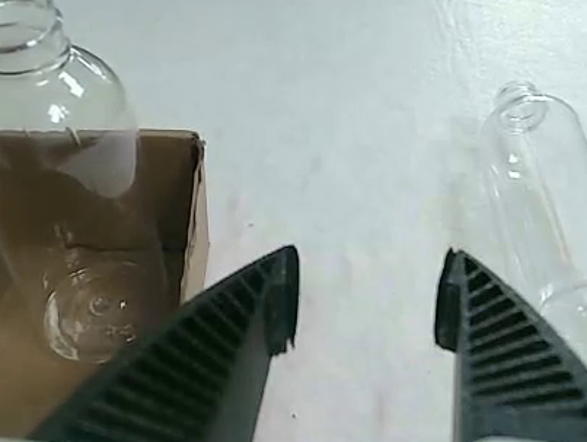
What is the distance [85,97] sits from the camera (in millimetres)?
170

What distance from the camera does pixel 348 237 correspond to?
0.254m

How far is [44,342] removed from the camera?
0.733 feet

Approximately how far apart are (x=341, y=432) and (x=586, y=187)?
0.505 ft

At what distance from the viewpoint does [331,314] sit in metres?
0.231

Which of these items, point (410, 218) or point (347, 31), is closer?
point (410, 218)

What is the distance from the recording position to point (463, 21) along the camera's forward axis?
1.204 feet

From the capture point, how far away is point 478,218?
263 mm

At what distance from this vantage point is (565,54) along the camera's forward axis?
345mm

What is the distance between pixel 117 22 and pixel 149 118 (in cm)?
8.5

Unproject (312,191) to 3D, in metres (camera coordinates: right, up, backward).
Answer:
(0.008, 0.012, -0.270)

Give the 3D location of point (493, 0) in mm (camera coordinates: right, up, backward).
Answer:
(121, 133, -383)

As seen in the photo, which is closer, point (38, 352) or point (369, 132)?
point (38, 352)

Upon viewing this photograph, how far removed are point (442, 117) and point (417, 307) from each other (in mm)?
111

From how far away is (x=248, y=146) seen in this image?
0.288m

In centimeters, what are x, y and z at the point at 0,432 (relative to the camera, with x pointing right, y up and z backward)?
(-8.4, -6.1, -20.2)

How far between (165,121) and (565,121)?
189 mm

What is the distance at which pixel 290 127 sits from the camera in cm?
29.8

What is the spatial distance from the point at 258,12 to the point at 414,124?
12.3cm

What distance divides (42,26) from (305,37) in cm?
21.0
